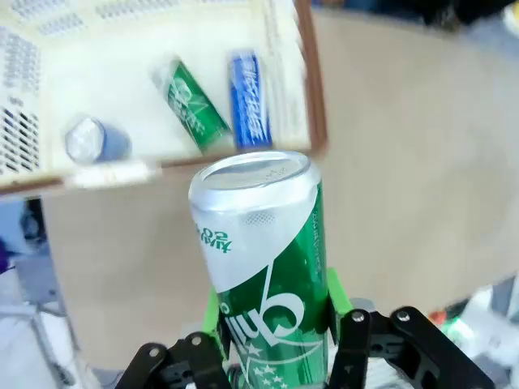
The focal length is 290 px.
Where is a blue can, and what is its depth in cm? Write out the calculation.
Position in the image: (249, 101)
Opposite edges: (230, 103), (263, 98)
Span in the image = sqrt((263 - 230)^2 + (103 - 98)^2) = 33 px
Actual span ≈ 4.5 cm
Distance = focal length * actual span / span in the image = 290 * 4.5 / 33 = 39.5 cm
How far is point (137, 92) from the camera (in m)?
0.39
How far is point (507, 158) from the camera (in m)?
0.60
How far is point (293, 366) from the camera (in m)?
0.13
